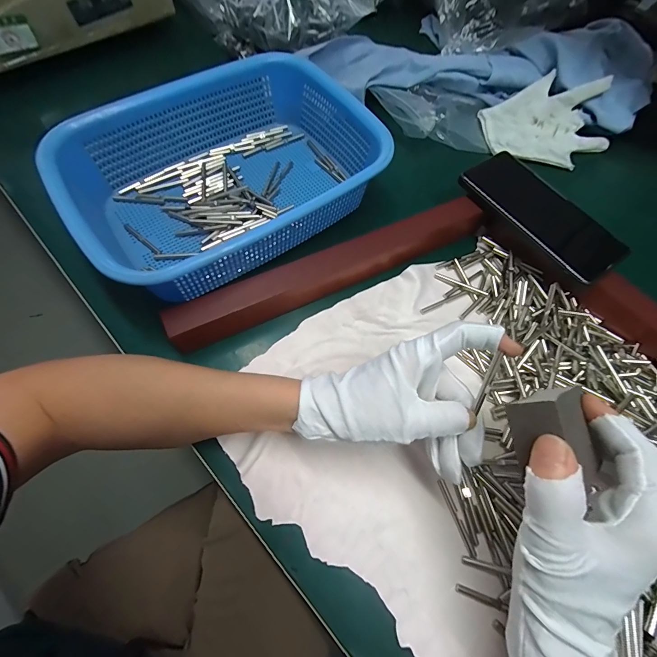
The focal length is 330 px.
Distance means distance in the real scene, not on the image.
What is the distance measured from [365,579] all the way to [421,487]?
74 mm

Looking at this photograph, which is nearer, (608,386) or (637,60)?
(608,386)

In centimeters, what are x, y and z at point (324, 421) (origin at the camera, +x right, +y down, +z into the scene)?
(-0.2, 6.0, 21.0)

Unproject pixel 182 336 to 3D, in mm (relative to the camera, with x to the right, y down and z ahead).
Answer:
(-116, 6, 262)

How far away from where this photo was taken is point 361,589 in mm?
228

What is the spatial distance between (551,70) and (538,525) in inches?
20.75

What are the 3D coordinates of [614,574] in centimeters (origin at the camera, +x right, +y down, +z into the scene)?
(13.2, 11.3, 15.1)

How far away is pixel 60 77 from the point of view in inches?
16.81

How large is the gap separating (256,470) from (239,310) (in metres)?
0.127

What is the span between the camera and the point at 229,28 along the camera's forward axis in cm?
44.1

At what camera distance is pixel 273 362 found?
29.2 cm

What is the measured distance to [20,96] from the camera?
0.420 meters

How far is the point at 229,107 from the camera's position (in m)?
0.370

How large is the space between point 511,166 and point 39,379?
0.458 metres

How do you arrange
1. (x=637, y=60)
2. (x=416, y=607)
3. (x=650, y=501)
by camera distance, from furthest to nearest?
(x=637, y=60)
(x=416, y=607)
(x=650, y=501)

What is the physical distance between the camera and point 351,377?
0.219 m

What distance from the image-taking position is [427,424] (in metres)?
0.199

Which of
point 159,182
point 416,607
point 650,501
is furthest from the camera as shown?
point 159,182

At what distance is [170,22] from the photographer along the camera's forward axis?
1.509 feet

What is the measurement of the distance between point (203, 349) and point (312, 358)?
0.097 m

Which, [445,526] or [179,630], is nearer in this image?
[445,526]

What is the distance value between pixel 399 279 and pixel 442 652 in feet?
0.942
